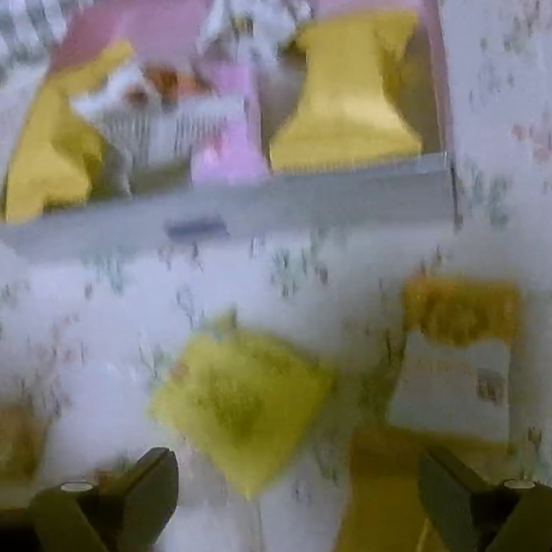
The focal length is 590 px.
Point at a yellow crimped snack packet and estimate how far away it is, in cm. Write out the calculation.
Location: (462, 324)
Edges: (405, 356), (510, 366)
Size in pixels = √((510 − 405)² + (366 − 356)²) = 105 px
Real size ≈ 4.2 cm
Distance = focal length × real size ÷ size in pixels = 590 × 4.2 ÷ 105 = 23.6 cm
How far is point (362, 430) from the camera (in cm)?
23.3
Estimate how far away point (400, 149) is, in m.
0.25
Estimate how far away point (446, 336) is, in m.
0.23
